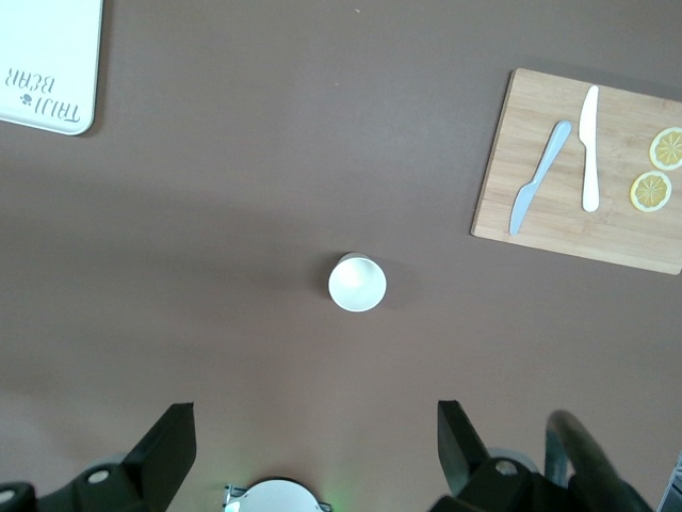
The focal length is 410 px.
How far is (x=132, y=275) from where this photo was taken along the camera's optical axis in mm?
637

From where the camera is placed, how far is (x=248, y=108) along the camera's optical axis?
0.585m

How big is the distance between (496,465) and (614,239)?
642 mm

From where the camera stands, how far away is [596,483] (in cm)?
9.3

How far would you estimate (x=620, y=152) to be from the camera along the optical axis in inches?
23.29

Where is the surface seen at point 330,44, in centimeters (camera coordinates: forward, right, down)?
(56.7, -1.8, -29.5)

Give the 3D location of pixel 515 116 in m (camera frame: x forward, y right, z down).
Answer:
(0.583, 0.244, -0.200)

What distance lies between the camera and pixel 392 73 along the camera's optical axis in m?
0.575

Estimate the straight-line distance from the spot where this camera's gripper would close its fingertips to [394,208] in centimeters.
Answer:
48.0

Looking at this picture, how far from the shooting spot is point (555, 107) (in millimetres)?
579

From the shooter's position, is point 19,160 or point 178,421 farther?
point 19,160

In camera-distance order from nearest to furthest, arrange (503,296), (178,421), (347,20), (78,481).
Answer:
(78,481)
(178,421)
(347,20)
(503,296)

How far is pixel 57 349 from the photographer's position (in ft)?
2.177

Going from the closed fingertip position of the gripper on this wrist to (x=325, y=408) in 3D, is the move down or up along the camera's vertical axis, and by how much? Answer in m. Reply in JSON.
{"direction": "down", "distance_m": 0.191}

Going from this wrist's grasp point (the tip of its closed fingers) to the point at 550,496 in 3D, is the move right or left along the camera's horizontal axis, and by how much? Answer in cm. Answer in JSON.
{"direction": "right", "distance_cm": 6.1}

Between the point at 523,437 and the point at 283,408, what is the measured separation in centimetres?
41.2

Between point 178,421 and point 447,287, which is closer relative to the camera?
point 178,421

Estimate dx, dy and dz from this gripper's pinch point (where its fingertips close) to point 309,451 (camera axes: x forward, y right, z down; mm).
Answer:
(542, -48, 273)

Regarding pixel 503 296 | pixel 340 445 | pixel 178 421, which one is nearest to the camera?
pixel 178 421

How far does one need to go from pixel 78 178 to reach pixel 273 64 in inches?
13.12

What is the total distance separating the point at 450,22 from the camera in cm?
56.1

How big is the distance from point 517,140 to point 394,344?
35.7cm

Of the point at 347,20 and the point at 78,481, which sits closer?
the point at 78,481

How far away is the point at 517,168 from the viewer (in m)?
0.598

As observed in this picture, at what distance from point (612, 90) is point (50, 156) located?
2.660 ft

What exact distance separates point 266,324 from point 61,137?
1.335 feet

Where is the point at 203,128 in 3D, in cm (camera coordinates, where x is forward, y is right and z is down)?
(59.1, -20.2, -18.6)
